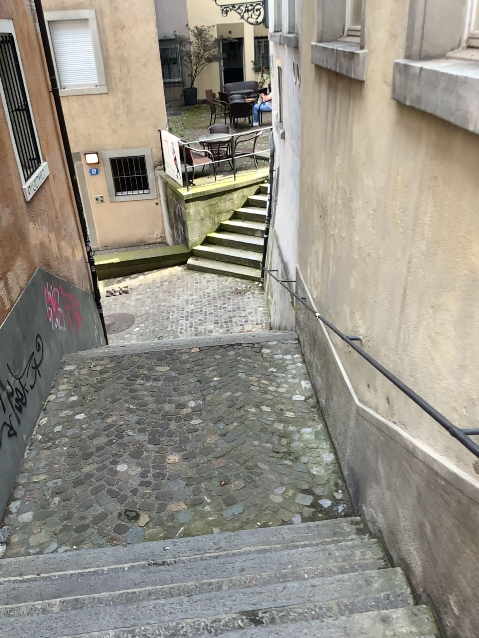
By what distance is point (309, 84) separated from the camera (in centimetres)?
392

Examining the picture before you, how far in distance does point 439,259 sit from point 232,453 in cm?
257

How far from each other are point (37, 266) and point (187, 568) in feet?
10.4

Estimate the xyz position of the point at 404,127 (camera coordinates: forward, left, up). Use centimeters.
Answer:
(214, -67, 75)

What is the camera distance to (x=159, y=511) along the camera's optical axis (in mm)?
3502

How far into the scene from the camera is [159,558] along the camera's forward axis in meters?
2.95

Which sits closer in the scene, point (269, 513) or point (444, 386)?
point (444, 386)

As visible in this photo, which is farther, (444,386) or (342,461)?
(342,461)

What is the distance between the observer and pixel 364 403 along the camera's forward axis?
3.05 m

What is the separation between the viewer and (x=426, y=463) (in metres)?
2.11

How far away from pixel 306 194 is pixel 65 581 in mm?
3139

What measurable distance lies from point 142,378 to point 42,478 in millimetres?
1360

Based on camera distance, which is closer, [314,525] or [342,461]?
[314,525]

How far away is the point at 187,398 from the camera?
4633 millimetres

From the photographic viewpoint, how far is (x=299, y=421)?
14.2 feet

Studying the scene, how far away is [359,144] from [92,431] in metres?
2.99

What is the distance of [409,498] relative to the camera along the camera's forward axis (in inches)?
92.2

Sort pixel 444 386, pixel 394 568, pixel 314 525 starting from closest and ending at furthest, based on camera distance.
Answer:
pixel 444 386, pixel 394 568, pixel 314 525

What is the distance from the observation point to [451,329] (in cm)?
186

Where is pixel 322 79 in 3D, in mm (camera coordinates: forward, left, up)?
(3582, -564, 1573)

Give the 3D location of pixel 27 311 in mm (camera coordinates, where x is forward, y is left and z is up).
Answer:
(4445, 1772, 4)

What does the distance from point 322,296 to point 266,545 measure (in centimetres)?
185

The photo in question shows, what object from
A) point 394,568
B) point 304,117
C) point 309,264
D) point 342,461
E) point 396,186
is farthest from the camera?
point 309,264
